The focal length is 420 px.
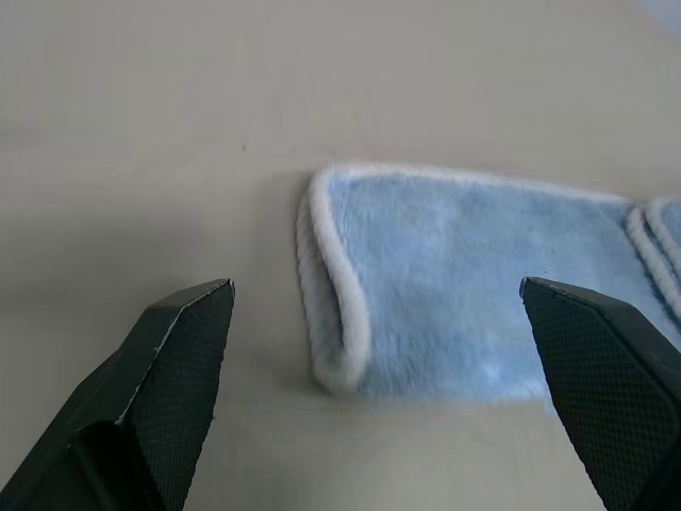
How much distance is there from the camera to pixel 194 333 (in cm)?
7.8

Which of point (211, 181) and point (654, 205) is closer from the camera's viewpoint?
point (211, 181)

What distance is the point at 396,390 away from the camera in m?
0.144

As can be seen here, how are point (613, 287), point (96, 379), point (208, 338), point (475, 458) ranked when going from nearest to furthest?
1. point (96, 379)
2. point (208, 338)
3. point (475, 458)
4. point (613, 287)

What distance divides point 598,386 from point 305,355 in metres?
0.091

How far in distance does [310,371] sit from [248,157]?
3.99 inches

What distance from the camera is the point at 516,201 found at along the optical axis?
226 millimetres

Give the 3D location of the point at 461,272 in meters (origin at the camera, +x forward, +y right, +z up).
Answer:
(0.180, 0.051, -0.007)

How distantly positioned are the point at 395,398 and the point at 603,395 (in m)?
0.082

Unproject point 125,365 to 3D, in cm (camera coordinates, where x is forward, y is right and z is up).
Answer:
(6.2, -3.3, -1.7)

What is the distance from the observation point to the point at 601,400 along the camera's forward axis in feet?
0.231

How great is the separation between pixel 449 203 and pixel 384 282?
0.212ft

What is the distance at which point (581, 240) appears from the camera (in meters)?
0.230

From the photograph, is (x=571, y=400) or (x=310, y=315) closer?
(x=571, y=400)

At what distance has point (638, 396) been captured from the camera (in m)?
0.062

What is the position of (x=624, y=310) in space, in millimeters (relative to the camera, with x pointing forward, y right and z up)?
(73, 50, -10)

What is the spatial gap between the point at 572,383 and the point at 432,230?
0.115 meters

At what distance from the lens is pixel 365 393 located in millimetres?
141

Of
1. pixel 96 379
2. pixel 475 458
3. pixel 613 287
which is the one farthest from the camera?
pixel 613 287

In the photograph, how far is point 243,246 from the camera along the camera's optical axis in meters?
0.158

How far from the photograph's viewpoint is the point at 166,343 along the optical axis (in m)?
0.067

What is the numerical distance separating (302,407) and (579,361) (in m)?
0.082

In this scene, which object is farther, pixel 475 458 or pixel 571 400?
pixel 475 458
